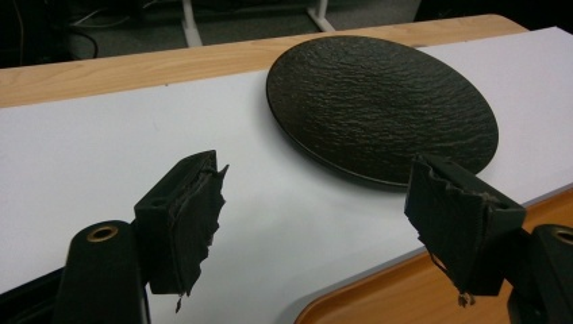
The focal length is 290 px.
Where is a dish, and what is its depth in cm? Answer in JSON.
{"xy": [381, 101], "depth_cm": 28.3}
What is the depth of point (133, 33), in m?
1.509
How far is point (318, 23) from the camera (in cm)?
170.6
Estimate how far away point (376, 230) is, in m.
0.205
